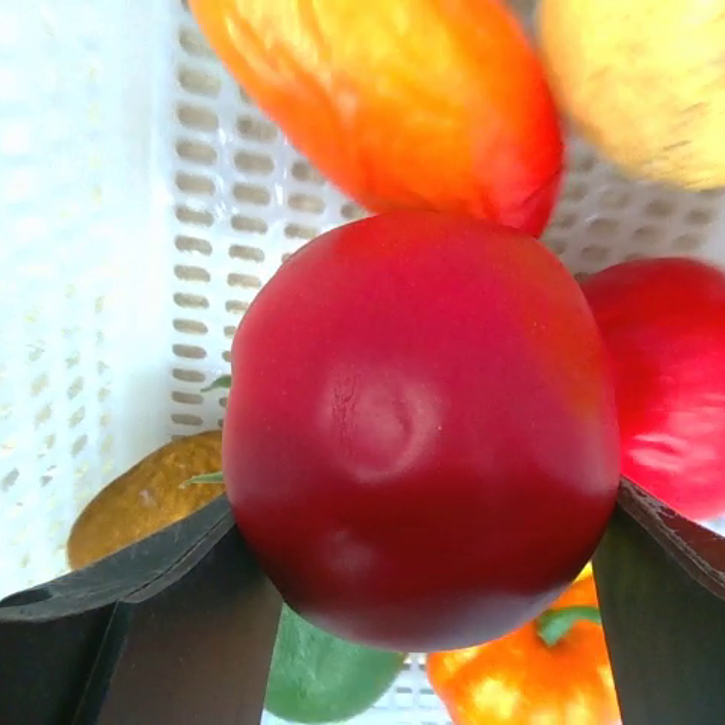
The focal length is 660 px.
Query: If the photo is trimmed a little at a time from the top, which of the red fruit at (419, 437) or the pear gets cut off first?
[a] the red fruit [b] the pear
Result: [b] the pear
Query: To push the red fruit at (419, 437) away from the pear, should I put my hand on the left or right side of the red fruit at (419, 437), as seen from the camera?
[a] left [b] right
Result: [b] right
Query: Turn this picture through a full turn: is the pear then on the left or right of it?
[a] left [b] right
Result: [b] right
